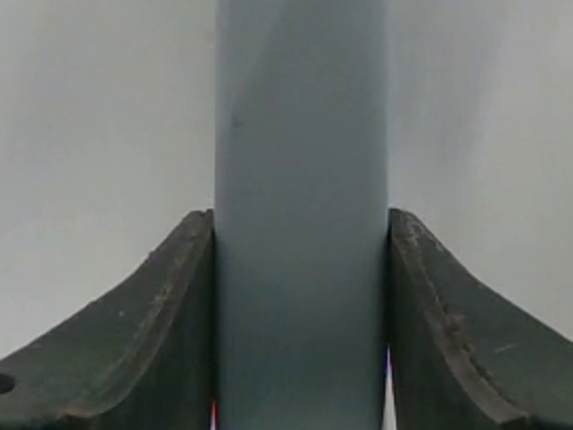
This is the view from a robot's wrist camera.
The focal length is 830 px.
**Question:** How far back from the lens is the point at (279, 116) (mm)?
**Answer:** 138mm

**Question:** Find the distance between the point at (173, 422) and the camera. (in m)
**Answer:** 0.098m

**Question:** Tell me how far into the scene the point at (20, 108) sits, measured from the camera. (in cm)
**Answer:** 25.1cm

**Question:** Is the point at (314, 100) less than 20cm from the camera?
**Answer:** Yes

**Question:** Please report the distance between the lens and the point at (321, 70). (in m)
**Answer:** 0.138m

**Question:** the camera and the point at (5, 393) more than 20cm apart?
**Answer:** No

